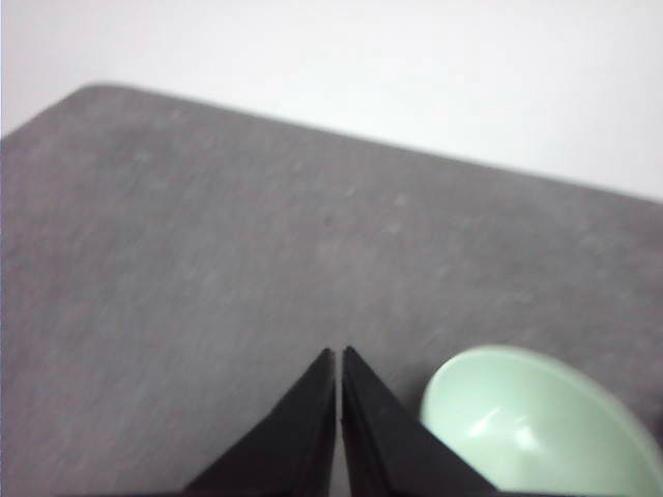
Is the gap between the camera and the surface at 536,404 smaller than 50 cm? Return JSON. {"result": true}
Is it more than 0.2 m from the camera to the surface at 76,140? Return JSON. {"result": true}
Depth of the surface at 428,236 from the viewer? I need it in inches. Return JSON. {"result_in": 20.9}
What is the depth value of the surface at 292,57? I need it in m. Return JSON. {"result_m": 0.678}
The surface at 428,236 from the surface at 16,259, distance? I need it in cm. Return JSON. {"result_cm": 38.7}
